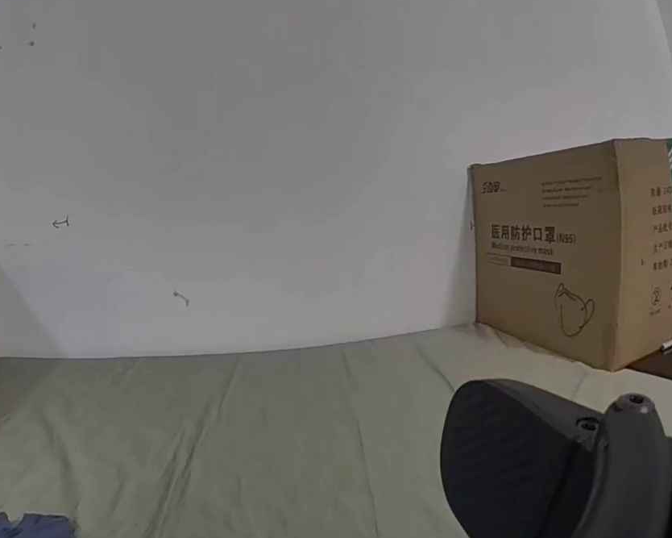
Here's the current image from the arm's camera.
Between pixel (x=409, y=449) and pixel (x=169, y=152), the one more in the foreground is pixel (x=409, y=449).
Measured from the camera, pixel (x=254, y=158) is 4.1 feet away.
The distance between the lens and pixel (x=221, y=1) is 3.8 feet.
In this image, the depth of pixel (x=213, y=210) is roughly 4.0 feet.
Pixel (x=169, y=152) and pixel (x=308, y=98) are 1.4 feet apart.
